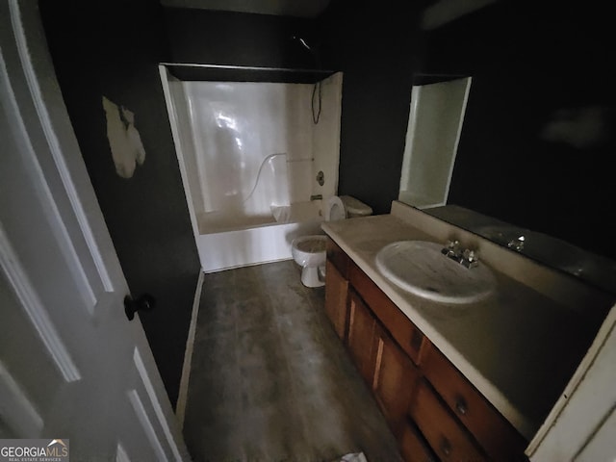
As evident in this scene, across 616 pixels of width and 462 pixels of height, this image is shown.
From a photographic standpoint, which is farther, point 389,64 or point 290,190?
point 290,190

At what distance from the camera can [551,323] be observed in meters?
0.77

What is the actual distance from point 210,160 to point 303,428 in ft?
9.22

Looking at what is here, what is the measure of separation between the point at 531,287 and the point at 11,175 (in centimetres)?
143

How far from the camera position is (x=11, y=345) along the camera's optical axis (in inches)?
12.3

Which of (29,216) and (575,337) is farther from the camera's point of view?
(575,337)

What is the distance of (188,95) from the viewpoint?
2.69 m

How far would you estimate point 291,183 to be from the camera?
3.34 metres

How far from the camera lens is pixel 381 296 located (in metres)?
1.05

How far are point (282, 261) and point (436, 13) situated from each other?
224cm

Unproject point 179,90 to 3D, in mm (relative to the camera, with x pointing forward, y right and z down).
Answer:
(2467, -1286, -1402)

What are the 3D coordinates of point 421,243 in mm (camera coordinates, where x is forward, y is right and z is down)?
(1222, 561, 64)

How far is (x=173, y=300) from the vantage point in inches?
57.1

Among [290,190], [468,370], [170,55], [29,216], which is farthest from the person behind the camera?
[290,190]

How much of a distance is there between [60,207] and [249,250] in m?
2.12

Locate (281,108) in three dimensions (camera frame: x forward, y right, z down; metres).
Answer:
(2.96, -0.32, -1.47)

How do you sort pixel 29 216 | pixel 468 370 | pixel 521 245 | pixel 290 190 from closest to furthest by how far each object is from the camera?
pixel 29 216, pixel 468 370, pixel 521 245, pixel 290 190

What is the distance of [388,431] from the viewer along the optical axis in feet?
4.07

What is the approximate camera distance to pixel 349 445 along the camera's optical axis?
3.88 feet

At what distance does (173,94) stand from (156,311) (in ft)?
6.36

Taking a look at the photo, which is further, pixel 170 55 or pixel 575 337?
pixel 170 55

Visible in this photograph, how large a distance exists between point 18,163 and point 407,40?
1.75m

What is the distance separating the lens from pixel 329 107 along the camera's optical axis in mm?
2527
